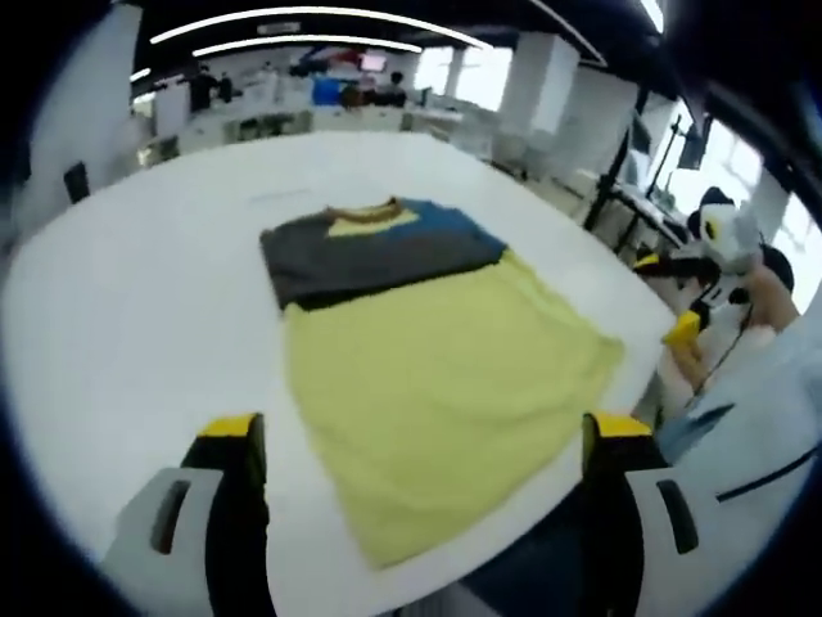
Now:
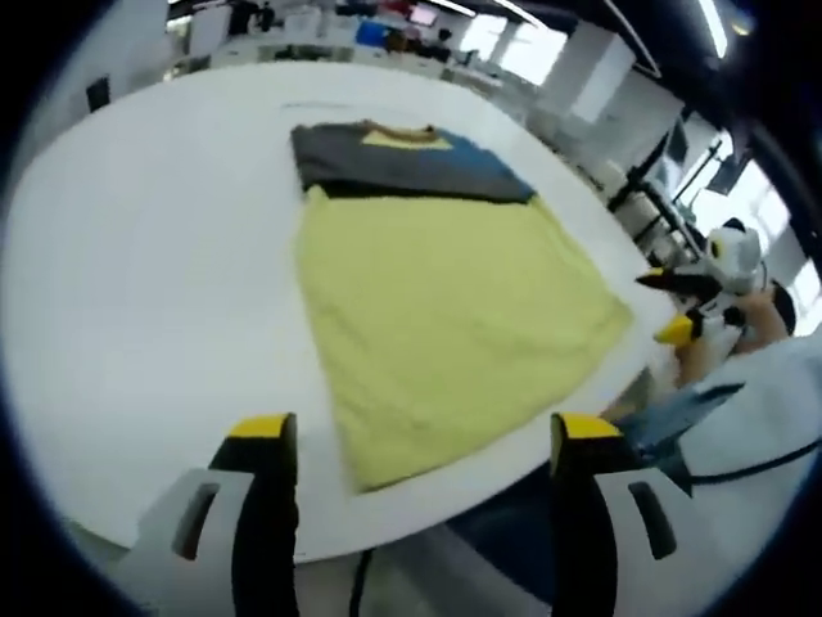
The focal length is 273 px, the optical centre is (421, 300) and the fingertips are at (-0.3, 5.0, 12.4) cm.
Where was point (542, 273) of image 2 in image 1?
[521, 338]
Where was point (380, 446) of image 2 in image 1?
[387, 530]
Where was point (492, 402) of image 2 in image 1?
[482, 481]
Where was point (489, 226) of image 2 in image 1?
[464, 300]
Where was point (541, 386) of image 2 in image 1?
[529, 452]
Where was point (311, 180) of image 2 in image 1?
[286, 298]
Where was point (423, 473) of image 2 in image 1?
[428, 549]
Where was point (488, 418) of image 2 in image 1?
[480, 495]
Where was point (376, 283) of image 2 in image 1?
[362, 395]
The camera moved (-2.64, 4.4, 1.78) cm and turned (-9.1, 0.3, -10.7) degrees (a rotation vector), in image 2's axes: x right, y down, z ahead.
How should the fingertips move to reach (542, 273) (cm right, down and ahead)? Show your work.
Match in image 1: (521, 338)
Lens distortion: too large to triangulate
Depth ≈ 27.1 cm
Right of the camera ≈ 12.9 cm
Down from the camera ≈ -2.9 cm
From the fingertips = (right, down, depth) - fingertips = (12.9, -2.9, 27.1) - (-0.3, 5.0, 12.4) = (13.2, -7.9, 14.7) cm
Would the fingertips close on that exact spot? no
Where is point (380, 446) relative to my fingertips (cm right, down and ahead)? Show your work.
Match in image 1: (387, 530)
Lens distortion: too large to triangulate
Depth ≈ 13.4 cm
Right of the camera ≈ -2.3 cm
Down from the camera ≈ 8.1 cm
From the fingertips = (right, down, depth) - fingertips = (-2.3, 8.1, 13.4) - (-0.3, 5.0, 12.4) = (-2.0, 3.1, 1.0) cm
Would the fingertips close on that exact spot? no
